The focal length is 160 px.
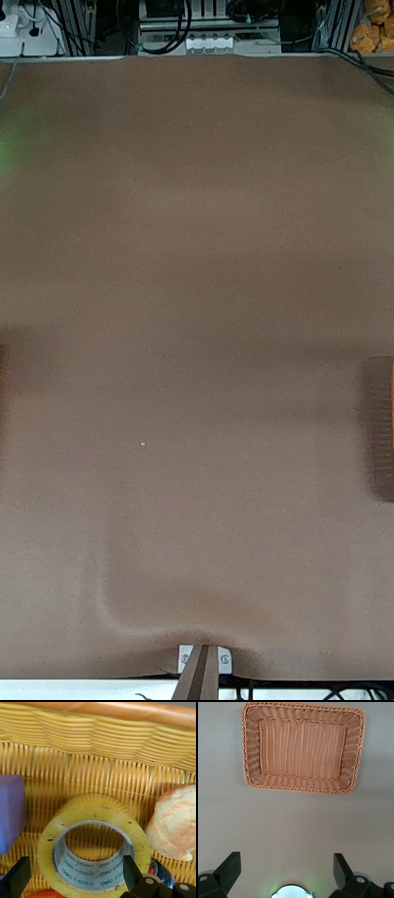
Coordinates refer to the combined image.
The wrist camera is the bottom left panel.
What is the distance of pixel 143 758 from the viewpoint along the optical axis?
16.3 cm

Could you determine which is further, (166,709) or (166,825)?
(166,825)

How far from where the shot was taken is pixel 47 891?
0.219m

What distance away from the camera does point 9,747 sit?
165mm

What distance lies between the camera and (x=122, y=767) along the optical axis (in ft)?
0.582

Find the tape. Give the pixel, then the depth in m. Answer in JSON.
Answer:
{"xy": [90, 811], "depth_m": 0.141}

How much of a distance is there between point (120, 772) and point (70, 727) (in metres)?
0.078

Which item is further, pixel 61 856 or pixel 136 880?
pixel 61 856

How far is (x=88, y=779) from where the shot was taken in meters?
0.180

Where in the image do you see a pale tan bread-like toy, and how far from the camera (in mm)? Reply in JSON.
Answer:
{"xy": [184, 825], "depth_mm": 146}

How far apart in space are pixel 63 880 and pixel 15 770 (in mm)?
132

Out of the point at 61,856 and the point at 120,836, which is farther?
the point at 120,836

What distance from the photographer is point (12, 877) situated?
111 millimetres

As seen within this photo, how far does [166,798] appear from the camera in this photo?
0.156 m

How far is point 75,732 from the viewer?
129mm

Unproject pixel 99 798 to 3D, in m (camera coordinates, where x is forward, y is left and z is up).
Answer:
(0.165, -0.001, 0.002)

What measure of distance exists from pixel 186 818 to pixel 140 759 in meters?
0.072

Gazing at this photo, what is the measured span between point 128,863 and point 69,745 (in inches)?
4.74

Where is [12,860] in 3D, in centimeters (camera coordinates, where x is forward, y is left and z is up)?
(20.4, 11.5, -8.2)
